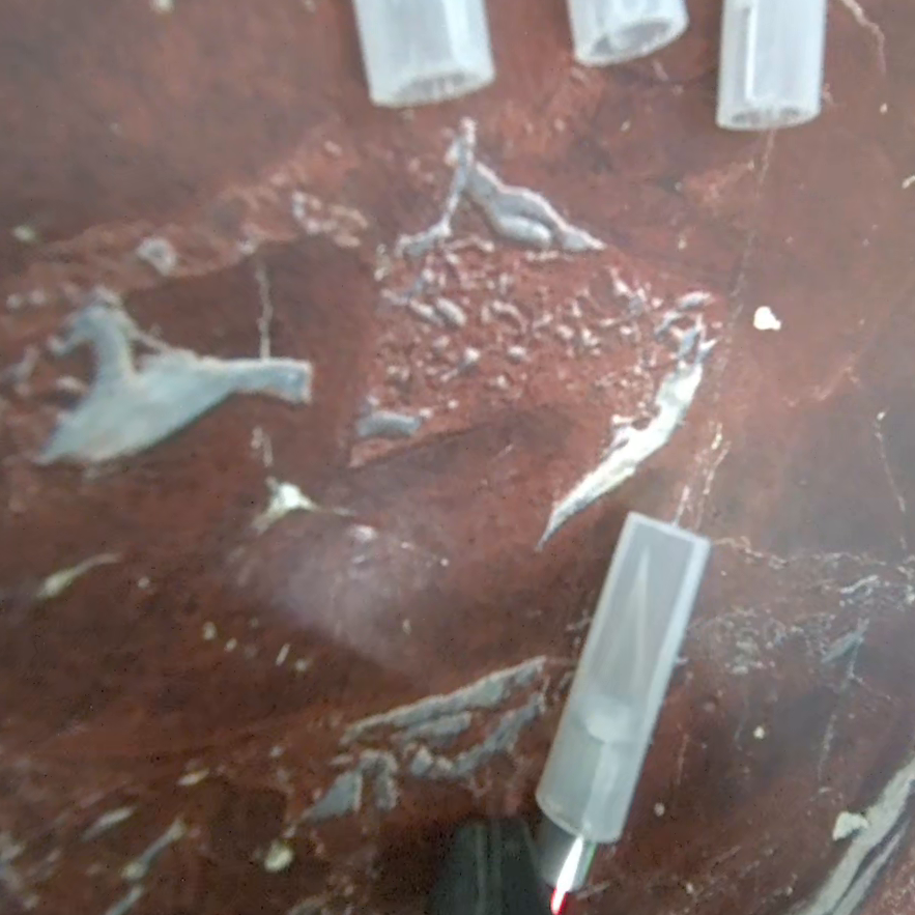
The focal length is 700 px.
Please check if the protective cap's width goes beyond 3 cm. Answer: Nope
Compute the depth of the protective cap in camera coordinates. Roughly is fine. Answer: Estimated at 10 cm.
